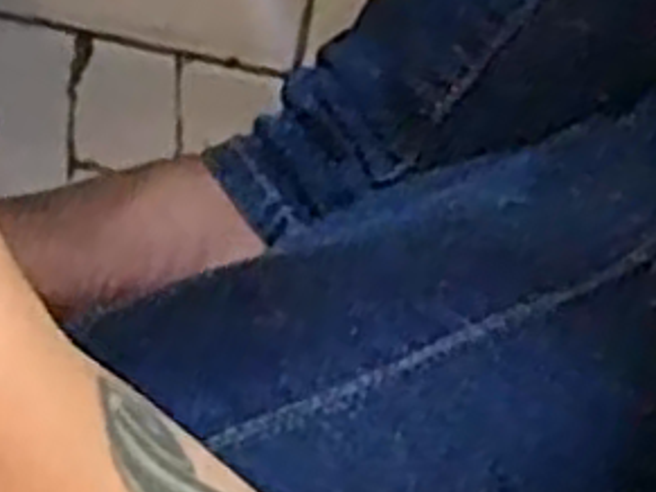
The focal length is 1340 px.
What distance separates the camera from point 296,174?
0.423m

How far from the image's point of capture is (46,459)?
0.217 meters

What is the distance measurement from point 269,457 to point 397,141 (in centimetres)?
14.7

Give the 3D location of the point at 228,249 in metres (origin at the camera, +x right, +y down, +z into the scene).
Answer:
(-0.031, 0.001, 0.417)

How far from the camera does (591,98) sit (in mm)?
418

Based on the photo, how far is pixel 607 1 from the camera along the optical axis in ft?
1.351

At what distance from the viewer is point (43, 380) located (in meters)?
0.222

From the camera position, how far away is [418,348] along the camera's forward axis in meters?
0.324

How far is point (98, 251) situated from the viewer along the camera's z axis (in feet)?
1.306

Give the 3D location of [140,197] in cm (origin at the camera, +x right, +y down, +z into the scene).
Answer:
(-5.8, -1.5, 41.6)

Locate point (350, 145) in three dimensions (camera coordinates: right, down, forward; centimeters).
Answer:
(0.7, -3.1, 42.3)

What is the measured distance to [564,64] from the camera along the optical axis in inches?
16.41

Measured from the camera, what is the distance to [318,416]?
305 millimetres

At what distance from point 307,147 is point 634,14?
0.104 metres
